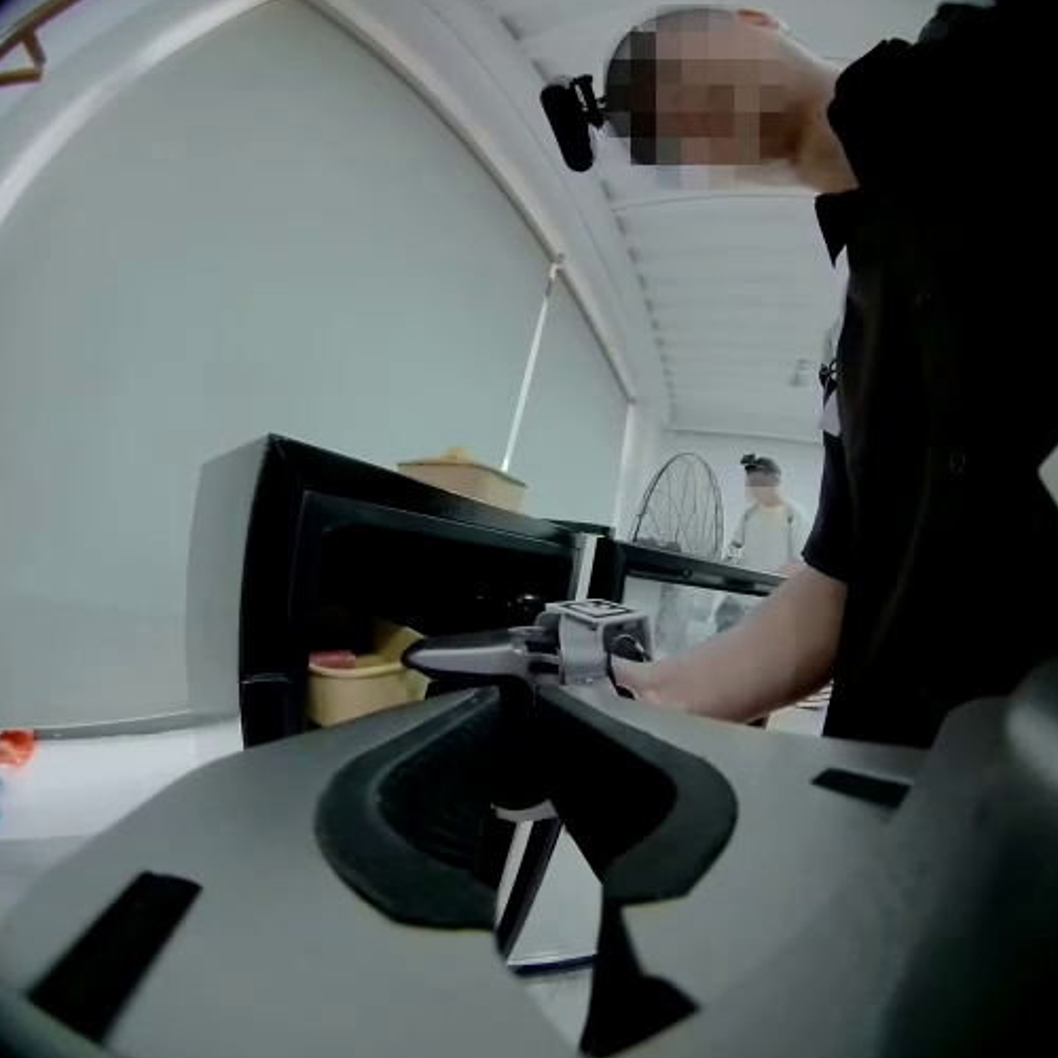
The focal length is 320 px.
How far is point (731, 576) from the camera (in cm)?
40.3
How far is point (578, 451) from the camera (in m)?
2.06
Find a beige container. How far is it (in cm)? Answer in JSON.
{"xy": [455, 472], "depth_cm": 32.2}
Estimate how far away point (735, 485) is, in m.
3.16
